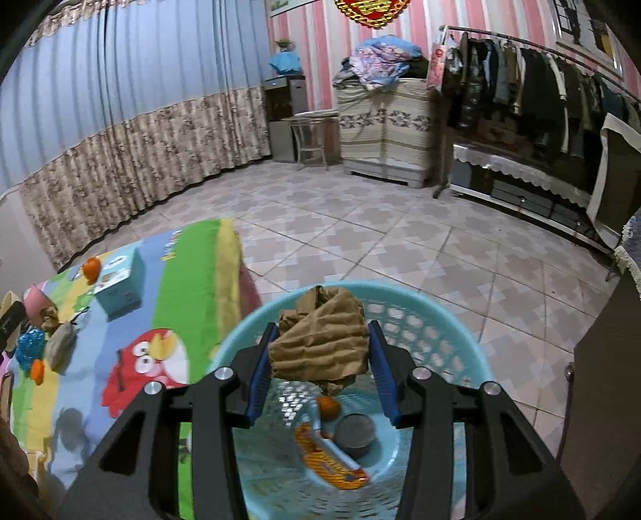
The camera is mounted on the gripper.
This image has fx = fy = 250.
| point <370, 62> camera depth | 128.8cm. |
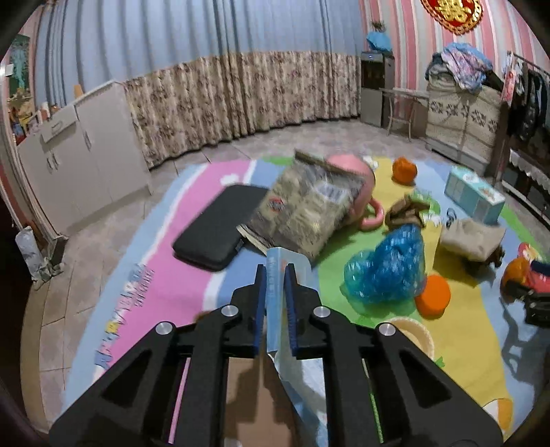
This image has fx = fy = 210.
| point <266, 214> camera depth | 23.0cm. |
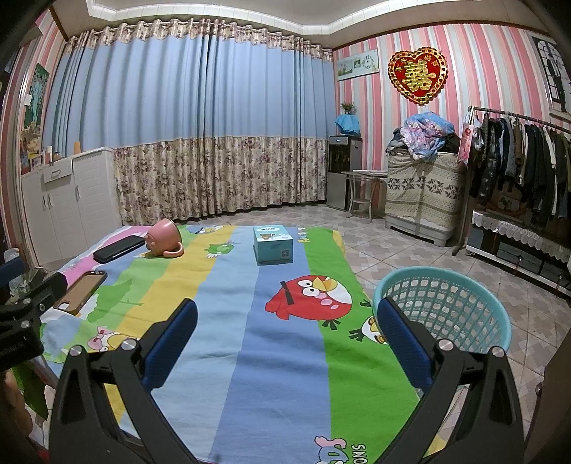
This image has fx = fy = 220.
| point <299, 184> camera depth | 295.1cm. |
